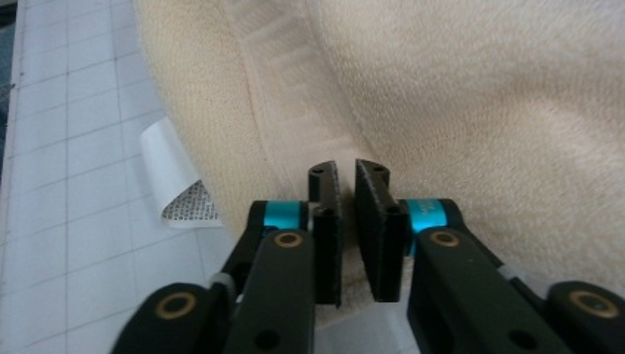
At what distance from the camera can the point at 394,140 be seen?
121 mm

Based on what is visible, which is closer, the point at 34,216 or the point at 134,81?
the point at 34,216

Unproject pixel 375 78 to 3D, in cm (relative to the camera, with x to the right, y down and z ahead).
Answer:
(2.5, -3.9, 12.7)

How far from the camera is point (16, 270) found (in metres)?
0.112

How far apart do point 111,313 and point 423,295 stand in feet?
0.321

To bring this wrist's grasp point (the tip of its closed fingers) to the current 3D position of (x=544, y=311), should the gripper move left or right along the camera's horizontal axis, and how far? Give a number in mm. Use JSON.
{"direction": "right", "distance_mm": 33}

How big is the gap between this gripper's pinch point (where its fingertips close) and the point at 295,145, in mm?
24

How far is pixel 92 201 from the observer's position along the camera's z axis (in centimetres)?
12.1

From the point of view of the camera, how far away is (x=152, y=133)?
0.128 m

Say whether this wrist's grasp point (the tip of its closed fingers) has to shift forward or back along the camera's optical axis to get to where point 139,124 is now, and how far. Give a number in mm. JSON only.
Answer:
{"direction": "forward", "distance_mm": 22}

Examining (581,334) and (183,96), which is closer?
(581,334)

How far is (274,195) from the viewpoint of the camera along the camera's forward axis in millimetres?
106

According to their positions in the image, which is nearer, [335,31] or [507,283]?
[507,283]

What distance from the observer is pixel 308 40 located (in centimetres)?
13.5

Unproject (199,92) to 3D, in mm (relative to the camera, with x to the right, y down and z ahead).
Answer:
(-44, -33, 125)

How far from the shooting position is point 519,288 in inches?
2.40

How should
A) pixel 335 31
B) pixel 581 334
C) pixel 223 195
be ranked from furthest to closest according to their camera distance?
pixel 335 31, pixel 223 195, pixel 581 334

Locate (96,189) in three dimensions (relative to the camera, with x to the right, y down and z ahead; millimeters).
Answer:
(-83, 5, 123)

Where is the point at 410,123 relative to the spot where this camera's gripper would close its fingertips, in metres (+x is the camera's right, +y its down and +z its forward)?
(0.029, -0.027, 0.009)

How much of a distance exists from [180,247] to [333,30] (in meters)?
0.103

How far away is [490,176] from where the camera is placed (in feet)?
0.344

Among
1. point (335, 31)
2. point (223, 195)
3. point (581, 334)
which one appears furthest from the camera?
point (335, 31)

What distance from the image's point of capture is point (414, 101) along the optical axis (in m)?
0.123

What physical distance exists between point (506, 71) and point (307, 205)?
10.6 cm

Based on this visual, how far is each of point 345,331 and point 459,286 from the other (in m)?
0.052

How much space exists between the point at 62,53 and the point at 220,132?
106 mm
